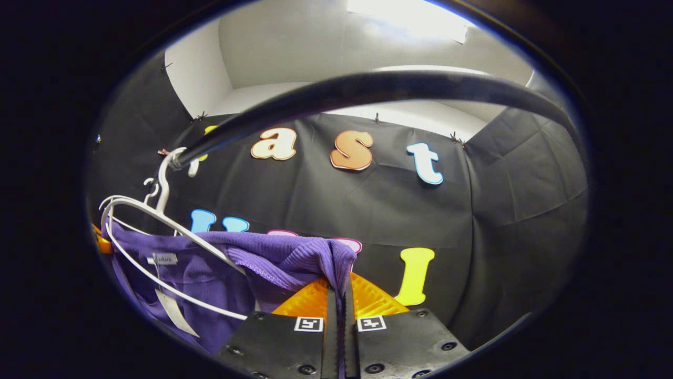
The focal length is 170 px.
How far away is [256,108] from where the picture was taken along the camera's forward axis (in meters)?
0.065

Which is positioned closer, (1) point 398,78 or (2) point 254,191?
(1) point 398,78

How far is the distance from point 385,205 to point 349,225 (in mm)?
164

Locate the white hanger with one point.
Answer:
[160,212]

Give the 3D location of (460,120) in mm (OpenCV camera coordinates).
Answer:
(1751, -1180, 1684)

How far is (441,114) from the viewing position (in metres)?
1.661

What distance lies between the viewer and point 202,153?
96 mm

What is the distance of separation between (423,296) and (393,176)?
572 mm

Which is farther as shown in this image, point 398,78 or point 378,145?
point 378,145

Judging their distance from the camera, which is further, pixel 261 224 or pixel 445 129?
pixel 445 129

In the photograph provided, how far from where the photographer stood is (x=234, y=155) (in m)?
0.688

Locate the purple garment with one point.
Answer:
(210,279)

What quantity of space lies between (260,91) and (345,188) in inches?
78.30

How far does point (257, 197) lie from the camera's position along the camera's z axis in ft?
1.974

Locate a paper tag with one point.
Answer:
[171,312]

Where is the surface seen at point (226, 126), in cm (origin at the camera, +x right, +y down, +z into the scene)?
(-6.5, -4.4, 7.5)

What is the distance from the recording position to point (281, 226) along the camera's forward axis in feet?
1.823

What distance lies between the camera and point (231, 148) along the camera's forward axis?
70.8cm

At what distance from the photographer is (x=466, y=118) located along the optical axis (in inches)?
68.03

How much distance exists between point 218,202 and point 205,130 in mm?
652
